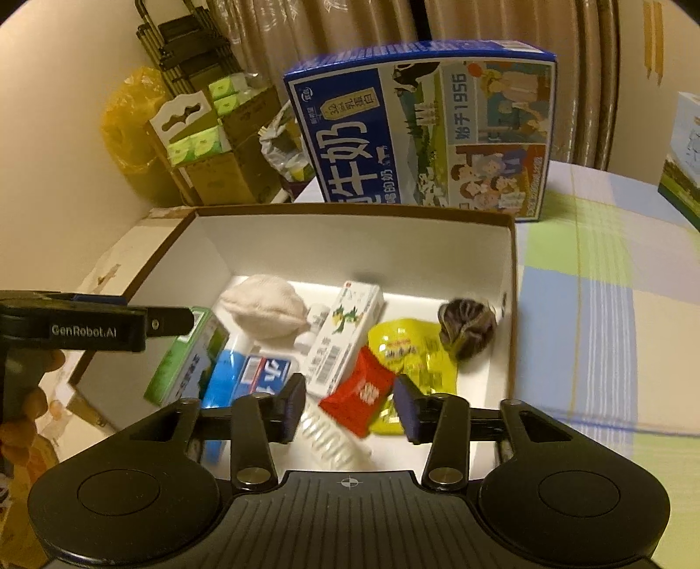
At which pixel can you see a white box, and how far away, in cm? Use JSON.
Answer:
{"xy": [346, 335], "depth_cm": 30.2}

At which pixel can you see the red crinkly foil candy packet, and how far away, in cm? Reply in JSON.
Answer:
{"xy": [360, 391], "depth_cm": 25.8}

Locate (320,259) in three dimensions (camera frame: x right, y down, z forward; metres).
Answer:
(-0.031, -0.046, 0.349)

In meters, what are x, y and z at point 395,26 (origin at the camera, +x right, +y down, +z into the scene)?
(0.192, -1.156, 0.997)

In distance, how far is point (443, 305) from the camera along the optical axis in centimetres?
26.8

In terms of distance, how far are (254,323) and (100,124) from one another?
1485mm

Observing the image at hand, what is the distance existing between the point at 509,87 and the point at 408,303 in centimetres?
25.6

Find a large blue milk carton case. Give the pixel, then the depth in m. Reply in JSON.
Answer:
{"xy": [429, 131], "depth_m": 0.303}

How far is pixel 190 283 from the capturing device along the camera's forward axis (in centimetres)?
36.3

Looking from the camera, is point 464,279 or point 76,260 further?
point 76,260

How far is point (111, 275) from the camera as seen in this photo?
1122 millimetres

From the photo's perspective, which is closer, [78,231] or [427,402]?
[427,402]

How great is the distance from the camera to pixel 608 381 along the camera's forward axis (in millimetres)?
231

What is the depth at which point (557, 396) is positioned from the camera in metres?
0.24

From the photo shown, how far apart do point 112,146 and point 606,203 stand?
170.9 centimetres

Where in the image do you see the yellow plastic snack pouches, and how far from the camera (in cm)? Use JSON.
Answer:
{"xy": [409, 350], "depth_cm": 28.2}

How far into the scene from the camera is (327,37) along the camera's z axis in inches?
45.90

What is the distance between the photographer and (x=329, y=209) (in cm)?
28.8

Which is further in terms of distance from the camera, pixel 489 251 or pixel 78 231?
pixel 78 231

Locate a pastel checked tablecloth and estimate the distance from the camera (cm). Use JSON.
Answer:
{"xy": [613, 285], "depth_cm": 29.1}

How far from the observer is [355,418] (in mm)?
253

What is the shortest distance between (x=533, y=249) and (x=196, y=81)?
5.726 feet
